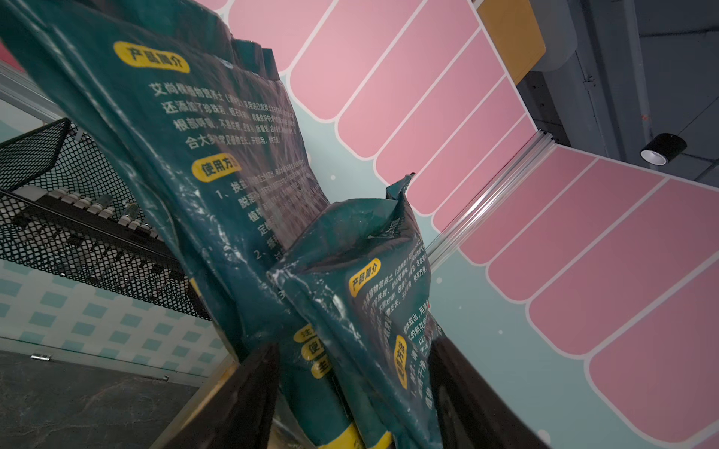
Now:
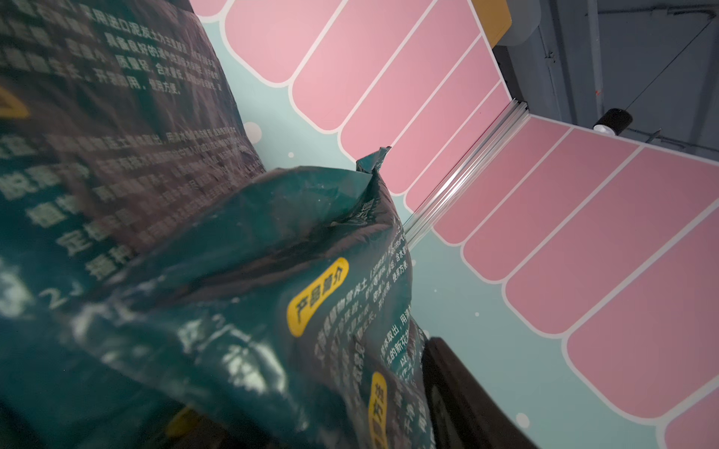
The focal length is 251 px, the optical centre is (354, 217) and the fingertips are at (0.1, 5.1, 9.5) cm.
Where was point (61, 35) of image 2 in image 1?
[241, 122]
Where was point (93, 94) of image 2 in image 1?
[251, 151]
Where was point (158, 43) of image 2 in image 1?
[271, 112]
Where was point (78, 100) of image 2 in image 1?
[248, 156]
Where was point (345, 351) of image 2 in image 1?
[379, 318]
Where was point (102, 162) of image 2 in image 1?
[260, 189]
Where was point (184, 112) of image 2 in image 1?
[281, 153]
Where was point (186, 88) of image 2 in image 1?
[282, 138]
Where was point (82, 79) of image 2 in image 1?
[248, 144]
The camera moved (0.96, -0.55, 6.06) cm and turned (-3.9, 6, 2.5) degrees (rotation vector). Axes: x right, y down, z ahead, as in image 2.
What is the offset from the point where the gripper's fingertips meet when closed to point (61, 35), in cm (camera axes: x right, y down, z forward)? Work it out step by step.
In image 1: (241, 122)
Lens distortion: small
With the camera's turn undone = (241, 122) rotated by (3.9, -6, -2.5) degrees = (199, 102)
Disparity in x = 199 - 61 = 138 px
Pixels from centre = 199 - 354 = -155 px
Depth = (focal length × move right - pixels from centre × move ahead) / disparity = (251 × 0.96 - (-155) × 6.06) / 138 = (240.96 - (-939.3)) / 138 = 1180.26 / 138 = 8.6 cm
Right of the camera ≈ -10.1 cm
Down from the camera ≈ -5.8 cm
Offset = (right, down, depth) - fingertips = (-10.1, -5.8, 8.6) - (0.1, 5.1, 9.5) = (-10.2, -10.9, -0.9) cm
Is that point where the fingertips would close? no
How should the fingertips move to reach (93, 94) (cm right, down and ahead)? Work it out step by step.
In image 1: (251, 151)
Lens distortion: small
With the camera's turn undone = (251, 151) rotated by (3.9, -6, -2.5) degrees = (213, 134)
Disparity in x = 213 - 93 = 120 px
Pixels from centre = 213 - 354 = -141 px
Depth = (focal length × move right - pixels from centre × move ahead) / disparity = (251 × 0.96 - (-141) × 6.06) / 120 = (240.96 - (-854.46)) / 120 = 1095.42 / 120 = 9.1 cm
Right of the camera ≈ -9.4 cm
Down from the camera ≈ -4.2 cm
Offset = (right, down, depth) - fingertips = (-9.4, -4.2, 9.1) - (0.1, 5.1, 9.5) = (-9.5, -9.3, -0.4) cm
Is that point where the fingertips would close? no
